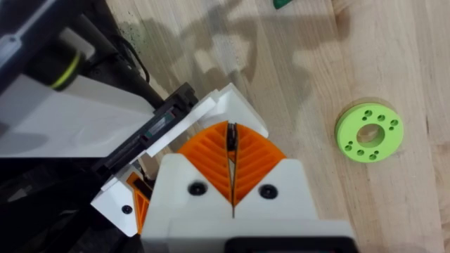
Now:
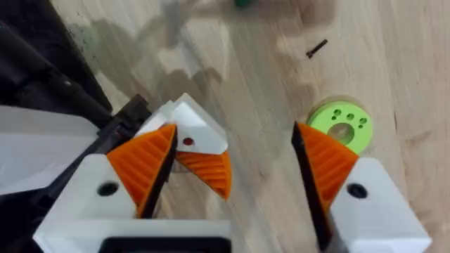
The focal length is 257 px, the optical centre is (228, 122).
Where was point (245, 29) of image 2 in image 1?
[281, 30]
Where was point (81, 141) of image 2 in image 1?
[140, 117]
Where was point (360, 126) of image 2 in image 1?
[391, 128]
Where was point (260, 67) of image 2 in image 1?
[293, 66]
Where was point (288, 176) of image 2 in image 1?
[315, 176]
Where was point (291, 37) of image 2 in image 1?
[325, 39]
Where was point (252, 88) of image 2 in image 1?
[284, 86]
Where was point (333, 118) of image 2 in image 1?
[364, 119]
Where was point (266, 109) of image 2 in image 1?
[296, 107]
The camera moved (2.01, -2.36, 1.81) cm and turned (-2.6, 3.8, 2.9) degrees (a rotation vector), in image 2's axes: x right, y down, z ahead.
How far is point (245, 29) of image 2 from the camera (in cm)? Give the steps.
Match in image 1: (281, 30)
Lens distortion: small
Without the rotation = (281, 30) rotated by (2.6, -3.8, -2.9) degrees = (259, 16)
Disparity in x = 259 - 245 = 14 px
Pixels from centre = 259 - 228 = 31 px
Depth = (focal length * move right - pixels from centre * move ahead) / disparity = (257 * 2.01 - 31 * 1.81) / 14 = (516.57 - 56.11) / 14 = 460.46 / 14 = 32.9 cm
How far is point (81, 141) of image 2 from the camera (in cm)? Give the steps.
Match in image 1: (140, 117)
Lens distortion: small
Without the rotation = (140, 117) rotated by (2.6, -3.8, -2.9) degrees = (120, 110)
Disparity in x = 120 - 81 = 39 px
Pixels from centre = 120 - 228 = -108 px
Depth = (focal length * move right - pixels from centre * move ahead) / disparity = (257 * 2.01 - (-108) * 1.81) / 39 = (516.57 - (-195.48)) / 39 = 712.05 / 39 = 18.3 cm
